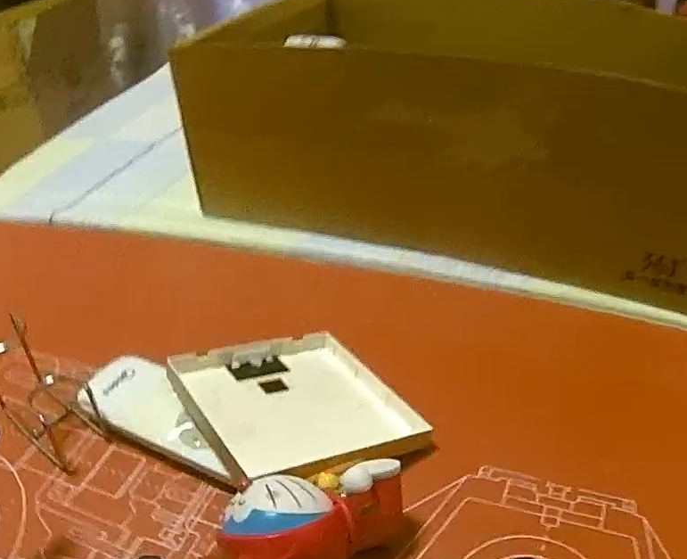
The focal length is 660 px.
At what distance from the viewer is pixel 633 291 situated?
0.345m

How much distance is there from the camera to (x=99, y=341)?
35.8 centimetres

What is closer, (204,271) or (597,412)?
(597,412)

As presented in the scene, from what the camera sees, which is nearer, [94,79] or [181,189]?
[181,189]

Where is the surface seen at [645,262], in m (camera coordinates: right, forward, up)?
(0.160, 0.332, 0.014)

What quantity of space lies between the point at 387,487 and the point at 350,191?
0.213 meters

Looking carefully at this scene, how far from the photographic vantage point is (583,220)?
337mm

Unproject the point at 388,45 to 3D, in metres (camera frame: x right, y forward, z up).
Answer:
(0.038, 0.547, 0.202)

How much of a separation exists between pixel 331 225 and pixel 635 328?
0.630ft

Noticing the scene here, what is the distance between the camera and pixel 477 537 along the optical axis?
0.773 ft

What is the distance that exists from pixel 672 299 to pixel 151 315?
11.53 inches

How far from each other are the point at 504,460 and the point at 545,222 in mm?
141

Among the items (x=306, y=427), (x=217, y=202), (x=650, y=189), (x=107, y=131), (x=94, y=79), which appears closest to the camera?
(x=306, y=427)

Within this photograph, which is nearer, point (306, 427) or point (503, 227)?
point (306, 427)

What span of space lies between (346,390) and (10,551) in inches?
6.53

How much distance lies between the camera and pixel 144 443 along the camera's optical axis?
27.6 cm

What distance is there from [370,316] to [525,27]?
0.939 ft

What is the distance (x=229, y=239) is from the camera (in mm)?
436

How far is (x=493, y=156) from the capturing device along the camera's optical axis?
34.1cm

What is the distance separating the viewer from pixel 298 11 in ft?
1.660

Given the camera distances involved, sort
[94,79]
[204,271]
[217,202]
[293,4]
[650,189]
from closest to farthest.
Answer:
1. [650,189]
2. [204,271]
3. [217,202]
4. [293,4]
5. [94,79]

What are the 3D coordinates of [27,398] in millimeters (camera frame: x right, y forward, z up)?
(-168, 321, -58)

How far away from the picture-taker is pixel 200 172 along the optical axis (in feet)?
1.448
